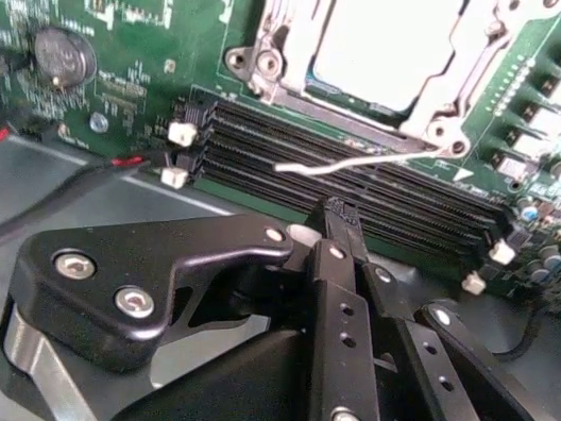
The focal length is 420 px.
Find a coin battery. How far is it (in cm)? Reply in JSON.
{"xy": [64, 55], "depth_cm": 16.2}
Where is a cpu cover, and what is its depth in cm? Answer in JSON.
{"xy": [299, 66], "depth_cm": 15.3}
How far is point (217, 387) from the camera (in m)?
0.069
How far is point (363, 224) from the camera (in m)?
0.197
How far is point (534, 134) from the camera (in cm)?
16.2
